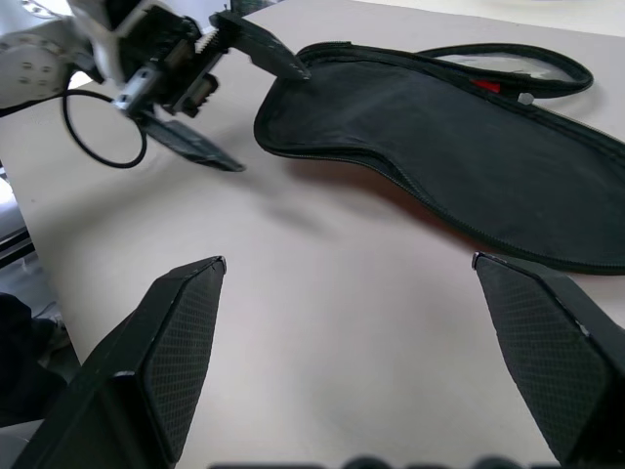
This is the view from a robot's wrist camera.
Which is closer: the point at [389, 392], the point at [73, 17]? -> The point at [389, 392].
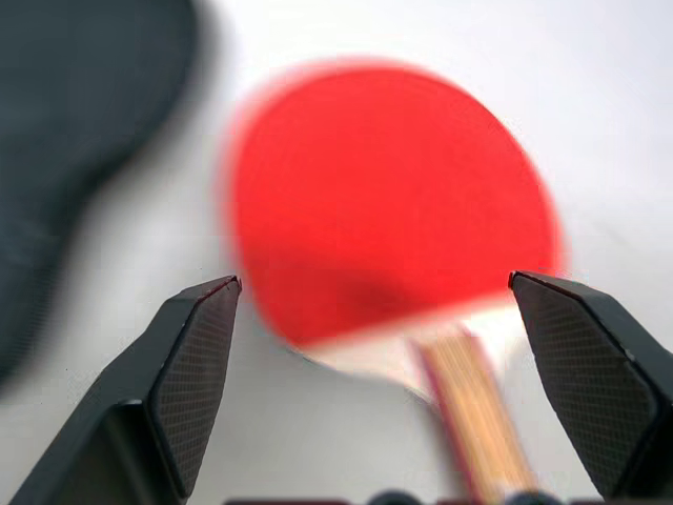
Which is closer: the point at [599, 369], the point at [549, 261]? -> The point at [599, 369].
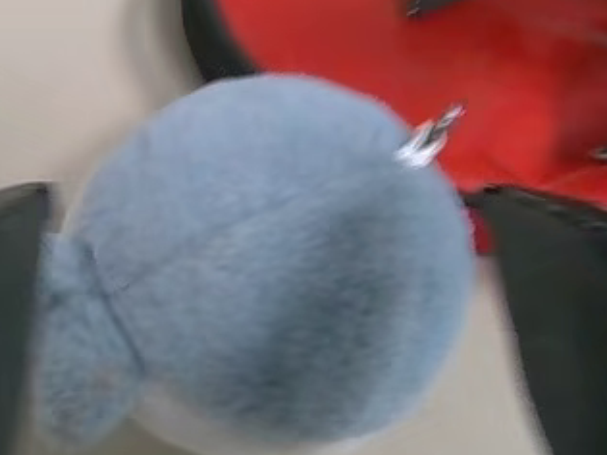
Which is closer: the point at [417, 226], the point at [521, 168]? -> The point at [417, 226].
